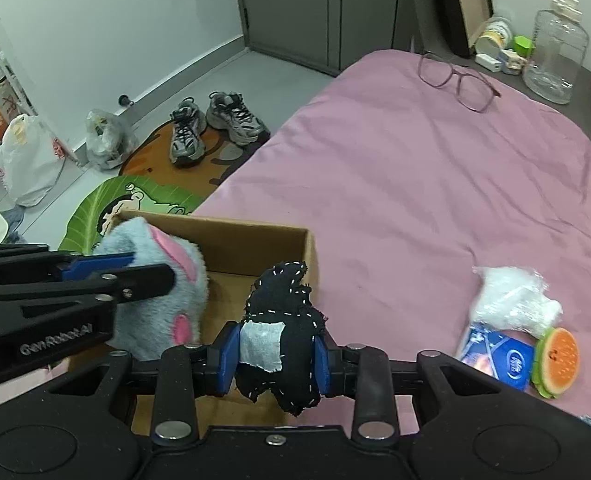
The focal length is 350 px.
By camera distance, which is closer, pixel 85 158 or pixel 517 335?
pixel 517 335

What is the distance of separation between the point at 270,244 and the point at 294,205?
111 millimetres

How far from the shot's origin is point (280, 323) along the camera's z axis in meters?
0.131

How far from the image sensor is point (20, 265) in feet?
0.479

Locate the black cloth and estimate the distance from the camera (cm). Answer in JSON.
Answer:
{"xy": [289, 340], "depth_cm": 12.6}

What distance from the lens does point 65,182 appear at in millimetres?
1054

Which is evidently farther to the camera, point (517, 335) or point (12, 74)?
point (12, 74)

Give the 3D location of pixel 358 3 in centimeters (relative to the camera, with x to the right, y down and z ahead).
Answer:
(22.8, -81.5, 98.3)

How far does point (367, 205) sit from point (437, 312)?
0.439 ft

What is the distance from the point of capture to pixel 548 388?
221mm

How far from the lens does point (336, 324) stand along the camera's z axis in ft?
0.980

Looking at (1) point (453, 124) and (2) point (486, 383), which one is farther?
(1) point (453, 124)

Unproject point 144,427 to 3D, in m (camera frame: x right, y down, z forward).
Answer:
(-0.116, 0.147, 0.223)

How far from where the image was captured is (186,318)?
0.207 metres

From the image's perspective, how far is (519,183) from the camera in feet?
1.191

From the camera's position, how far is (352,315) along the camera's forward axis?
0.302m

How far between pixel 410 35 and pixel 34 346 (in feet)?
4.017

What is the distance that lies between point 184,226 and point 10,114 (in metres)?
1.600
